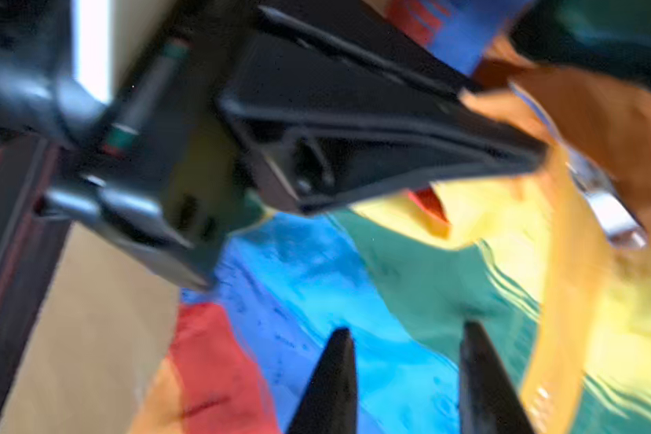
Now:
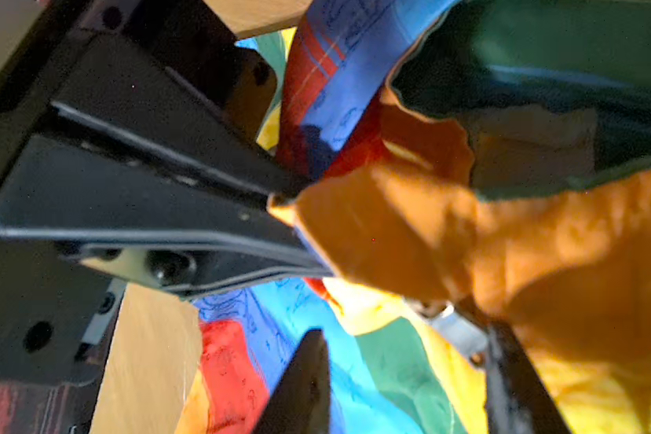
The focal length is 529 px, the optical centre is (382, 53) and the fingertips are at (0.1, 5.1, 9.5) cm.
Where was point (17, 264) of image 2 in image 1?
[214, 152]
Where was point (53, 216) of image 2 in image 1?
[282, 98]
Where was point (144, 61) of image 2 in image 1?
out of view
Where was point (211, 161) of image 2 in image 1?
[406, 64]
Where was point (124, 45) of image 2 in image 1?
out of view
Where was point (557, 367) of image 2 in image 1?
out of view
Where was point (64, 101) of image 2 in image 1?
[272, 6]
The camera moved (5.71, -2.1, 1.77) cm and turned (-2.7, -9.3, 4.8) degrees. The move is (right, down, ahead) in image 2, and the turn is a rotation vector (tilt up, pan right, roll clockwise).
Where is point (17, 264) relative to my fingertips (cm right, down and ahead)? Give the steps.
In image 1: (214, 152)
Lens distortion: small
Without the rotation = (214, 152) rotated by (2.7, 9.3, -4.8) degrees = (313, 133)
Parallax in x = 313 - 17 = 296 px
Pixels from centre = 313 - 382 = -69 px
Depth = (focal length * move right - pixels from centre * move ahead) / parallax = (529 * 5.71 - (-69) * 1.77) / 296 = (3020.59 - (-122.13)) / 296 = 3142.72 / 296 = 10.6 cm
Right of the camera ≈ -7.3 cm
Down from the camera ≈ 4.0 cm
Offset = (right, down, depth) - fingertips = (-7.3, 4.0, 10.6) - (0.1, 5.1, 9.5) = (-7.4, -1.1, 1.1) cm
Would the fingertips close on that exact spot? no
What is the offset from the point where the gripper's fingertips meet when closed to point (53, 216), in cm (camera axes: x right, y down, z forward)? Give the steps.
In image 1: (282, 98)
Lens distortion: small
Without the rotation = (282, 98) rotated by (2.7, 9.3, -4.8) degrees = (372, 77)
Parallax in x = 372 - 53 = 319 px
Pixels from centre = 372 - 382 = -10 px
Depth = (focal length * move right - pixels from centre * move ahead) / parallax = (529 * 5.71 - (-10) * 1.77) / 319 = (3020.59 - (-17.7)) / 319 = 3038.29 / 319 = 9.5 cm
Right of the camera ≈ -5.9 cm
Down from the camera ≈ 2.7 cm
Offset = (right, down, depth) - fingertips = (-5.9, 2.7, 9.5) - (0.1, 5.1, 9.5) = (-6.0, -2.4, 0.0) cm
Would the fingertips close on that exact spot? no
